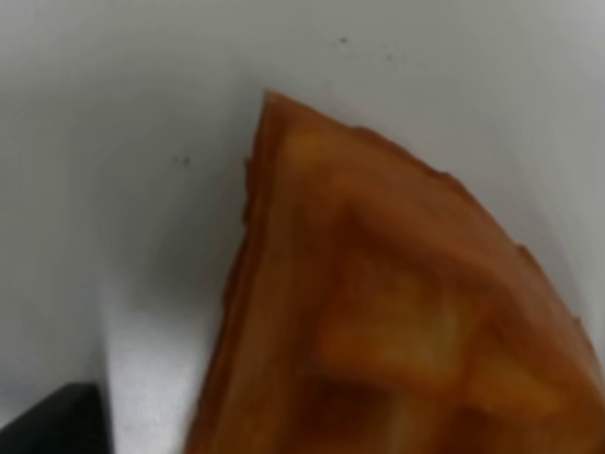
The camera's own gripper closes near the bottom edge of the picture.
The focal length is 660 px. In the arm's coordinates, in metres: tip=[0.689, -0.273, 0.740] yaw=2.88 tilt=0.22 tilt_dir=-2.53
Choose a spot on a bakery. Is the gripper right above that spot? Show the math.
Bakery: at (406, 363)
Going straight down, the gripper lands at: (374, 437)
Gap right in the picture ≈ 0.001 m
Gap up in the picture ≈ 0.022 m
Picture right, in the arm's axes = (cos(yaw), sin(yaw)) = (cos(2.88), sin(2.88)) = (-0.966, 0.259)
Picture up, in the arm's axes = (-sin(yaw), cos(yaw)) = (-0.259, -0.966)
Move = gap right * picture right + gap up * picture up = 0.001 * (-0.966, 0.259) + 0.022 * (-0.259, -0.966) = (-0.007, -0.021) m
New position = tip + move = (0.689, -0.273) + (-0.007, -0.021) = (0.682, -0.294) m
Distance to move = sqrt((-0.007)^2 + (-0.021)^2) = 0.022 m
Lined up (within 0.02 m)? 0.022 >= 0.02, so no
